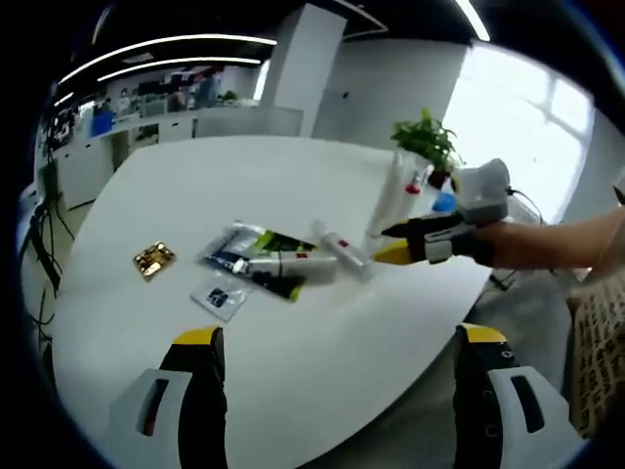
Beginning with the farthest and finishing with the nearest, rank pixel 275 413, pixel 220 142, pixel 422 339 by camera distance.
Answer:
pixel 220 142, pixel 422 339, pixel 275 413

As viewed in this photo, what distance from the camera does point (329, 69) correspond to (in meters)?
2.090

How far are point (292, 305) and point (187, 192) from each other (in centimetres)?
36.2

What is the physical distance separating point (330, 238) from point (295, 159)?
0.504 m

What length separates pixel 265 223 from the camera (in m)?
0.362

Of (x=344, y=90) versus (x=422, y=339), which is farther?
(x=344, y=90)

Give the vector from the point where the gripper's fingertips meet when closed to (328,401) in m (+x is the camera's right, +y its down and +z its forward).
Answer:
(-0.002, 0.106, 0.033)

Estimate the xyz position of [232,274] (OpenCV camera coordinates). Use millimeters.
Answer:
(-134, 45, 251)

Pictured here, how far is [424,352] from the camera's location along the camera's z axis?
8.83 inches

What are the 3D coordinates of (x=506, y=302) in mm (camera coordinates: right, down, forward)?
(299, 107, 252)

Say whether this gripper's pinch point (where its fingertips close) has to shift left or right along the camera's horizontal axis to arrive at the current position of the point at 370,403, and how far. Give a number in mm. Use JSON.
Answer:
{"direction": "right", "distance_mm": 41}

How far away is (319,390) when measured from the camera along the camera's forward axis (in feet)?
0.545

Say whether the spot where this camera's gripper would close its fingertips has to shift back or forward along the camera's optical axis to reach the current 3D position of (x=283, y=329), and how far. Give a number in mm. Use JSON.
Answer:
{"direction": "forward", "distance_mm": 89}

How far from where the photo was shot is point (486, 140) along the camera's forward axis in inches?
62.05

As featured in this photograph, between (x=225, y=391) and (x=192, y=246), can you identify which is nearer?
(x=225, y=391)

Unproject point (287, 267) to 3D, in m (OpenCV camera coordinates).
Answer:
(-0.058, 0.034, 0.257)

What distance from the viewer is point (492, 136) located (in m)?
1.506

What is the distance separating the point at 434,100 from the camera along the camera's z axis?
182.2cm

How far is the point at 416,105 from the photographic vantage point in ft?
6.555

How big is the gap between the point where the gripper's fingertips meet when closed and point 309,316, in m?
0.123

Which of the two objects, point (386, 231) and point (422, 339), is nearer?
point (422, 339)

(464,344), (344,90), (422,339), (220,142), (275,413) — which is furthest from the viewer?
(344,90)

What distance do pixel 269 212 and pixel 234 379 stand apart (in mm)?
311

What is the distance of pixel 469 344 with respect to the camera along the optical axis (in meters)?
0.077

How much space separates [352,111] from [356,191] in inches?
107.08

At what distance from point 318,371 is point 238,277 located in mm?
154

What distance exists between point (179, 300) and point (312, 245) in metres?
0.222
